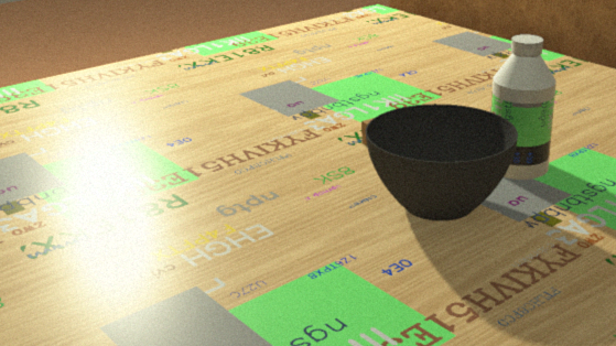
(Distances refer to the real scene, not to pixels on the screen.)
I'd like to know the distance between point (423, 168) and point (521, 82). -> about 16.1 centimetres
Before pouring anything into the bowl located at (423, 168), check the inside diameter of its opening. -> about 13.4 centimetres
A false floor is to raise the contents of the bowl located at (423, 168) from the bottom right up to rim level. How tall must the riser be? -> about 7.0 centimetres
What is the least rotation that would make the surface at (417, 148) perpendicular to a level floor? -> about 28 deg
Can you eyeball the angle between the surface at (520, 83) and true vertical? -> about 34 deg
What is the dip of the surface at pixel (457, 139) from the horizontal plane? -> about 67 deg
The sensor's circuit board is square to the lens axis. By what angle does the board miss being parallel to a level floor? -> about 65 deg
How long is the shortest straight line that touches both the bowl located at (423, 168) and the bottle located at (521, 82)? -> about 2.1 centimetres
